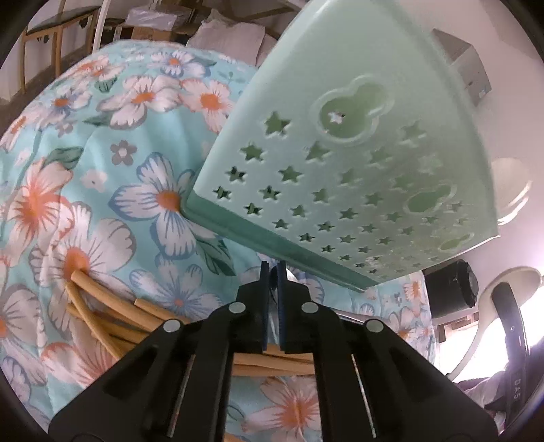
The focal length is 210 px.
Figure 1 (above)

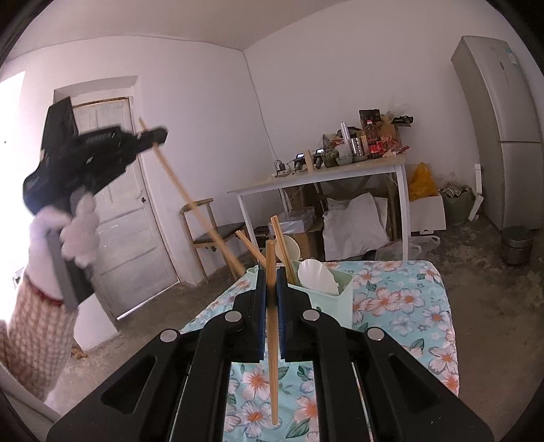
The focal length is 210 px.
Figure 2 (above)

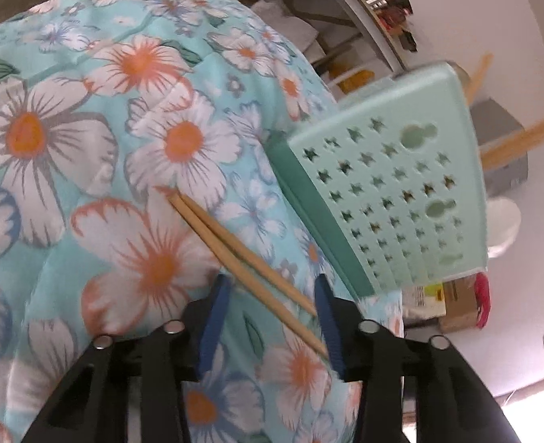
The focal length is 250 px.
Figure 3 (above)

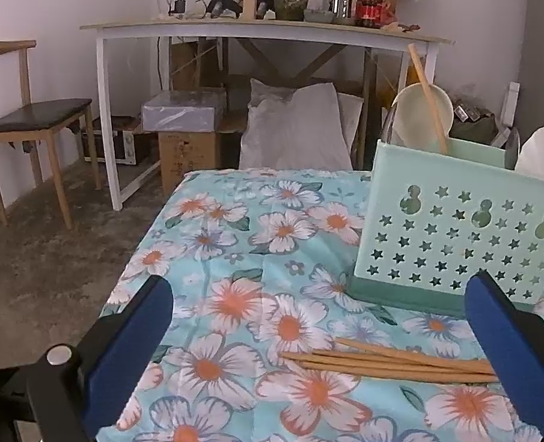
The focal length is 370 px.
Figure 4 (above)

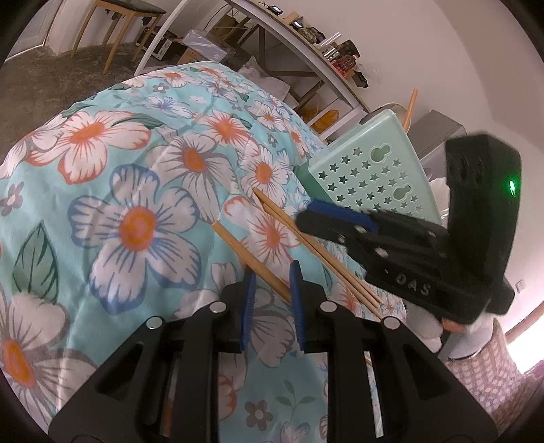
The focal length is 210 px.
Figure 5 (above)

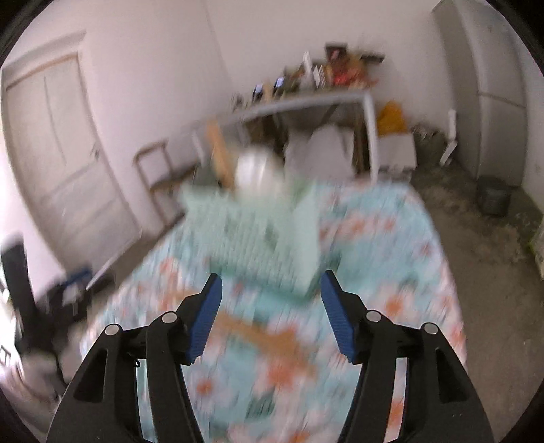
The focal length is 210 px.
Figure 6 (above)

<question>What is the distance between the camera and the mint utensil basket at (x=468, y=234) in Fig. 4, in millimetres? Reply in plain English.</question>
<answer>I'd estimate 259 mm.</answer>
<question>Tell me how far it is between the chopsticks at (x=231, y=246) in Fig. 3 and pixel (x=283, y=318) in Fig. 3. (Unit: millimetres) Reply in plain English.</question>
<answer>49 mm</answer>
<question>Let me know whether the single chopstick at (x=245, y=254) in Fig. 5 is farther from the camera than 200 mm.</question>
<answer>No</answer>
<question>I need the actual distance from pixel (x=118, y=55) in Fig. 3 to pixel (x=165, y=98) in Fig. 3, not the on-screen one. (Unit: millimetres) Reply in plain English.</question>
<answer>Roughly 40 mm.</answer>
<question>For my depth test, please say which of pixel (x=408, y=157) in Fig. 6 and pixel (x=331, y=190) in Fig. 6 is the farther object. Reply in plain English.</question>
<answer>It's pixel (x=408, y=157) in Fig. 6.</answer>
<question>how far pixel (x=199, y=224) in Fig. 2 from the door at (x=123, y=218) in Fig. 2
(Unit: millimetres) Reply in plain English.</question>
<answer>Approximately 727 mm.</answer>
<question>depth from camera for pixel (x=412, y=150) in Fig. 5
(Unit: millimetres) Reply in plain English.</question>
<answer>187 mm from the camera.</answer>
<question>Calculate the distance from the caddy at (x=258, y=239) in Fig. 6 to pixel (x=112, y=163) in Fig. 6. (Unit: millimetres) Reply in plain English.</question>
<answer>Just about 1687 mm.</answer>
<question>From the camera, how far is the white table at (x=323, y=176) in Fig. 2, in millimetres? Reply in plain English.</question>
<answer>It's roughly 1077 mm from the lens.</answer>
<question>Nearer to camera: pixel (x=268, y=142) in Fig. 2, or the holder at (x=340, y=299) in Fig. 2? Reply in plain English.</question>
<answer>The holder at (x=340, y=299) in Fig. 2, it seems.</answer>
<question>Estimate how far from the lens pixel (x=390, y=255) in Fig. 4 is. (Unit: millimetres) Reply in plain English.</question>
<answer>Its depth is about 290 mm.</answer>
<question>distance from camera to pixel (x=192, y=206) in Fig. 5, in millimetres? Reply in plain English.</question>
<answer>About 107 mm from the camera.</answer>
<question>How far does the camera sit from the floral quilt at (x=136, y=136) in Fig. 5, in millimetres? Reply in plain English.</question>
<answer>I'd say 90 mm.</answer>
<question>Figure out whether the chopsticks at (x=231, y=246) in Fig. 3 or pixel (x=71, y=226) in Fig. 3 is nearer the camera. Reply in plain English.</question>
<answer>The closer one is pixel (x=71, y=226) in Fig. 3.</answer>
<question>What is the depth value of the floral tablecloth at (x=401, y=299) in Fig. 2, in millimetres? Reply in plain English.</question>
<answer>I'd say 328 mm.</answer>
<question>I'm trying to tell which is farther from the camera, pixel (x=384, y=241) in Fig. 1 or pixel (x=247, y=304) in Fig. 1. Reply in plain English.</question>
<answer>My answer is pixel (x=384, y=241) in Fig. 1.</answer>
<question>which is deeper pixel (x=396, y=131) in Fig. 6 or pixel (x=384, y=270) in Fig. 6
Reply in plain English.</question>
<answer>The farther one is pixel (x=396, y=131) in Fig. 6.</answer>
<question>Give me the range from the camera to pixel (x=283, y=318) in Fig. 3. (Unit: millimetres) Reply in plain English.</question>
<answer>I'd say 128 mm.</answer>
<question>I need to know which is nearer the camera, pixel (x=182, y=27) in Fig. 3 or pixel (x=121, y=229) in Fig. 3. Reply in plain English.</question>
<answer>Pixel (x=121, y=229) in Fig. 3 is nearer.</answer>
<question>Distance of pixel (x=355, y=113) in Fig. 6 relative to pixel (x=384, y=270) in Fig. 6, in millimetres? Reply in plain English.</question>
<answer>I get 1600 mm.</answer>
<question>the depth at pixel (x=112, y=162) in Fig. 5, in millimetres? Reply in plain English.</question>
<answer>Estimated at 76 mm.</answer>
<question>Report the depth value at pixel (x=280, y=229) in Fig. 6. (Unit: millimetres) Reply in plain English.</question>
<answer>Roughly 192 mm from the viewpoint.</answer>
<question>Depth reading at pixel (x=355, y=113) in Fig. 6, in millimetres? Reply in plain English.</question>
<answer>The depth is 1405 mm.</answer>
